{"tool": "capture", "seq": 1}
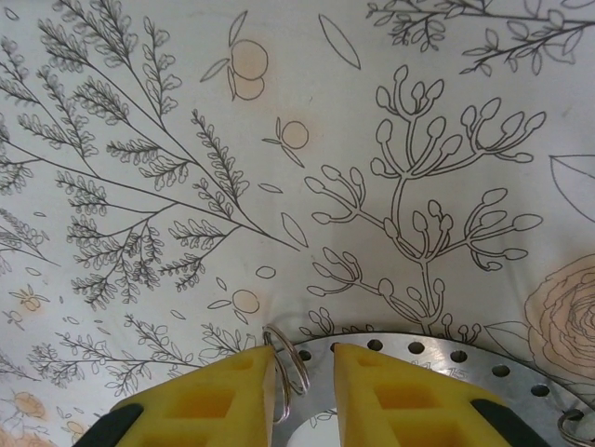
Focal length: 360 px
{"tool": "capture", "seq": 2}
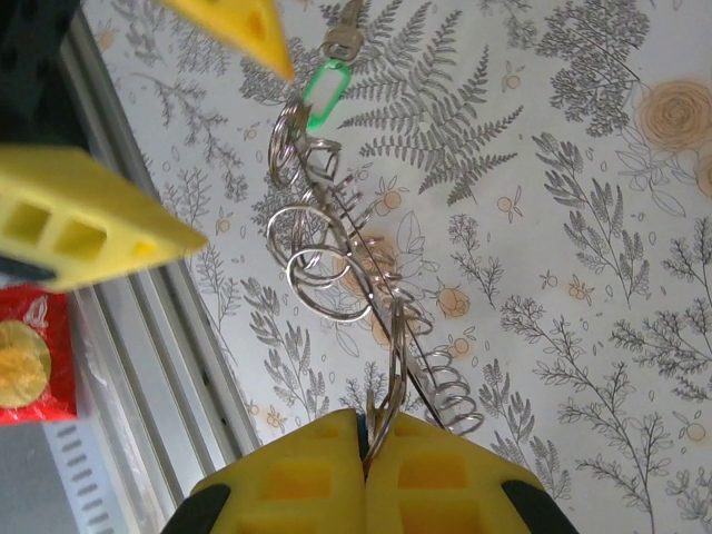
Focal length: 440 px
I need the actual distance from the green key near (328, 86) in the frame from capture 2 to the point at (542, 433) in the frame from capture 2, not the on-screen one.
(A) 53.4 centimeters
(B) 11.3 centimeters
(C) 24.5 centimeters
C
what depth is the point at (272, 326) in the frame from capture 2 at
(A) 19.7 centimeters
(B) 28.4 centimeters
B
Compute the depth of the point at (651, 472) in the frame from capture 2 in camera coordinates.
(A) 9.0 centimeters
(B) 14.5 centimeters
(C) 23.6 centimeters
C
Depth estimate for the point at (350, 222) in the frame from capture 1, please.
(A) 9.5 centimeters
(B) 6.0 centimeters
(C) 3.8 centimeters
A
